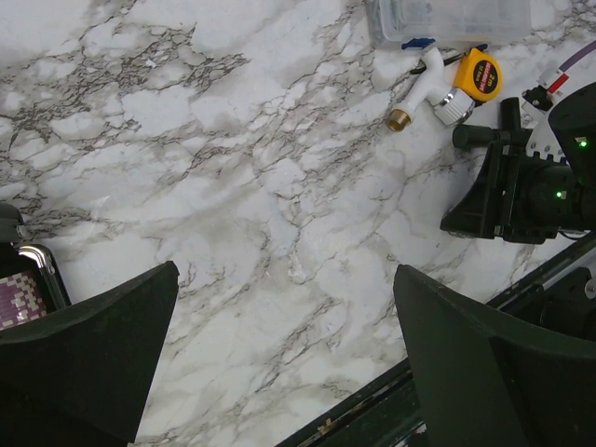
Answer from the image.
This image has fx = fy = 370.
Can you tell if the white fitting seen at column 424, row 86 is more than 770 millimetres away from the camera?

no

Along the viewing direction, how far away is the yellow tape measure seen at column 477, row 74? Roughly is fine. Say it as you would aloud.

four hundred thirty-four millimetres

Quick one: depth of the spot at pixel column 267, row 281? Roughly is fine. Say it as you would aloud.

three hundred seventy-five millimetres

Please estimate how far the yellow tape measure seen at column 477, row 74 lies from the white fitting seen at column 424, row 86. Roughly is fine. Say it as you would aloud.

eighty-two millimetres

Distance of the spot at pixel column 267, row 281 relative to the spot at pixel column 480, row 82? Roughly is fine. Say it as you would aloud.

three hundred forty-six millimetres

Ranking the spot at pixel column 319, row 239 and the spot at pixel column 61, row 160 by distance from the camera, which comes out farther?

the spot at pixel column 319, row 239

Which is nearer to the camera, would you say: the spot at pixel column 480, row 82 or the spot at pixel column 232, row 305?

the spot at pixel column 232, row 305

